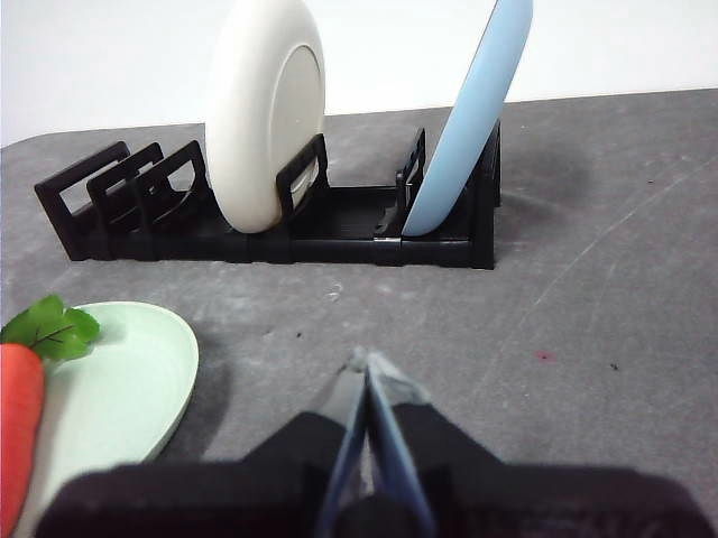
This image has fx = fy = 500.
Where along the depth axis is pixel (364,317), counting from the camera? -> roughly 354 mm
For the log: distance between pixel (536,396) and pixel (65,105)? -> roughly 949 mm
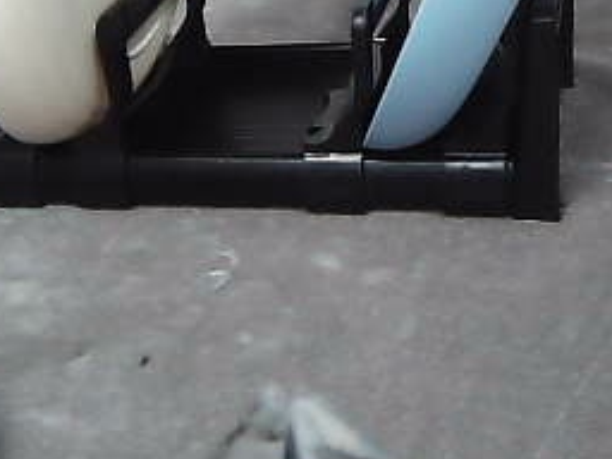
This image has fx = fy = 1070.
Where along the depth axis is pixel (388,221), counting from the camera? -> roughly 398 mm
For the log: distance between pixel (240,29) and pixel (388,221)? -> roughly 216 mm
